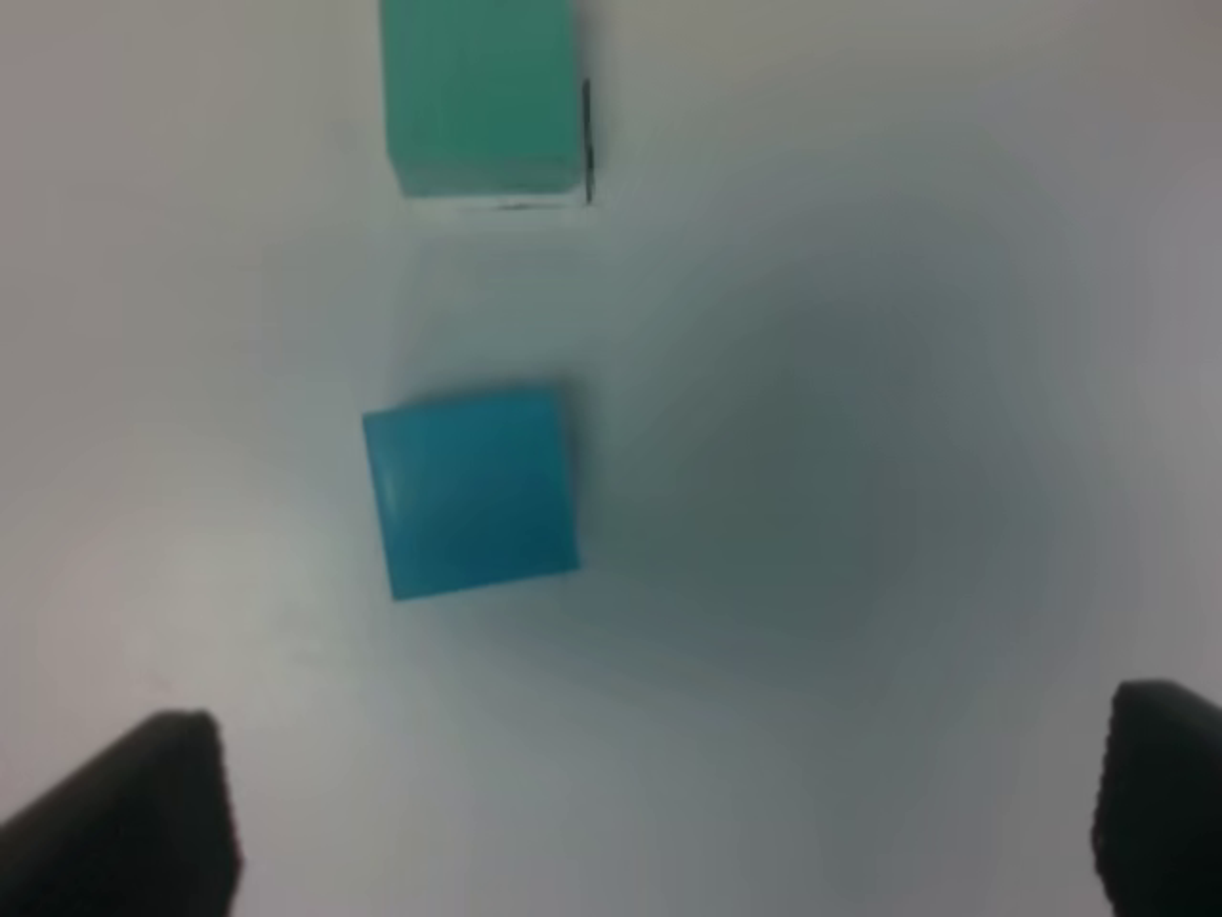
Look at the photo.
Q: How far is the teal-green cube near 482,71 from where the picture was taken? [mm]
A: Around 249 mm.
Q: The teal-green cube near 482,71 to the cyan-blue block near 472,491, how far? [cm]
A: Around 9.0 cm.
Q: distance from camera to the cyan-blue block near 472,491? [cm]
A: Around 24.6 cm.
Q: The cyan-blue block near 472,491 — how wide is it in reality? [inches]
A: Around 1.6 in.
